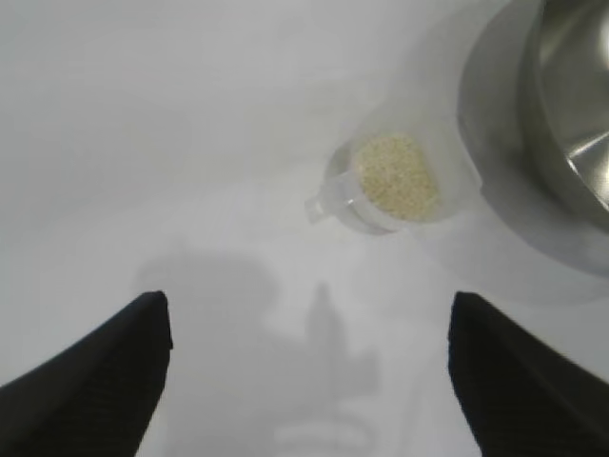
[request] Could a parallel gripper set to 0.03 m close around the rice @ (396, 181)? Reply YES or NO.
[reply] NO
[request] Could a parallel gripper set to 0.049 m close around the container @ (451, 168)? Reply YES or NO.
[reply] NO
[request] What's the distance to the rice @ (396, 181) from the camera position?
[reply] I'd estimate 30.0 cm.
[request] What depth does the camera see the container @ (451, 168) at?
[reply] That's 33.0 cm.
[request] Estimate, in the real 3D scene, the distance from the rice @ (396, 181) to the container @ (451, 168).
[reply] roughly 5.2 cm
